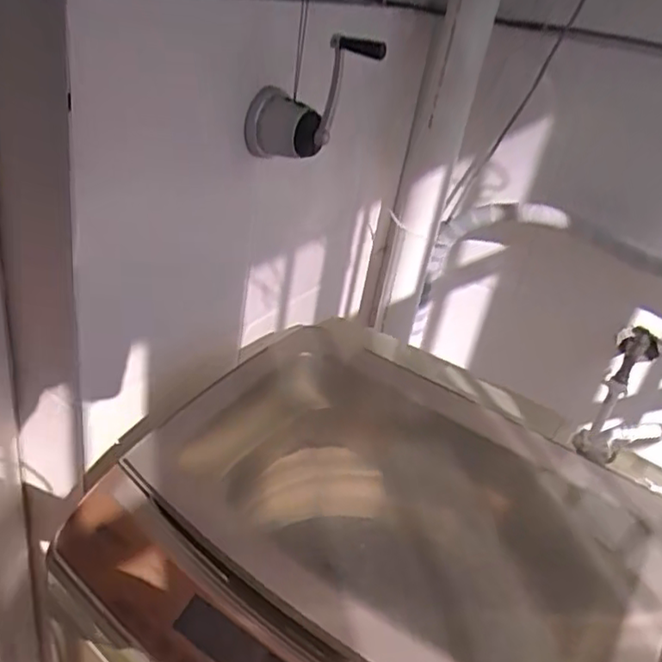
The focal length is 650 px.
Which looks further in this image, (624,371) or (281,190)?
(624,371)

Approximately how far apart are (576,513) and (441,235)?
58.2 centimetres

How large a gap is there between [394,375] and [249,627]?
0.364m

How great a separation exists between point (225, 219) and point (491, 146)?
51.3cm

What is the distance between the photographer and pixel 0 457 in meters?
0.829

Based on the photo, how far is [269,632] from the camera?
21.53 inches

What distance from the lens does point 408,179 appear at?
1.287 meters

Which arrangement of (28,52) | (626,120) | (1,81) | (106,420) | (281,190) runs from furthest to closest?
(626,120) → (281,190) → (106,420) → (1,81) → (28,52)

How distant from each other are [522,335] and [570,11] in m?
0.569

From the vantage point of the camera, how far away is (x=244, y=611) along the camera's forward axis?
55.8 centimetres

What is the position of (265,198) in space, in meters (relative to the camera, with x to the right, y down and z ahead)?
(-0.086, -0.174, 0.856)

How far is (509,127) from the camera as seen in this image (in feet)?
3.613

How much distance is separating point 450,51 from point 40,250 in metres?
0.673

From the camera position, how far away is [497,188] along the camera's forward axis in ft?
3.843

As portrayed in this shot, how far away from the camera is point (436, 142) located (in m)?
1.114

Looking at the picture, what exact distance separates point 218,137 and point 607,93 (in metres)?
0.651

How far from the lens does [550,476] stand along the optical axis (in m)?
0.725

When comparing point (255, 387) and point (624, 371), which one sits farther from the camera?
point (624, 371)

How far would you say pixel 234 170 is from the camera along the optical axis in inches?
31.75

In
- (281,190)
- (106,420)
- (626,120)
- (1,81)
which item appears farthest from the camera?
(626,120)

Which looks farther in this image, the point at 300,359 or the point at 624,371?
the point at 624,371

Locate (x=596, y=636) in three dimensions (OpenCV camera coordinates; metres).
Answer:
(0.239, 0.275, 0.588)

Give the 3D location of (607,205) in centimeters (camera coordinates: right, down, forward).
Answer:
(47.2, -21.5, 112.6)
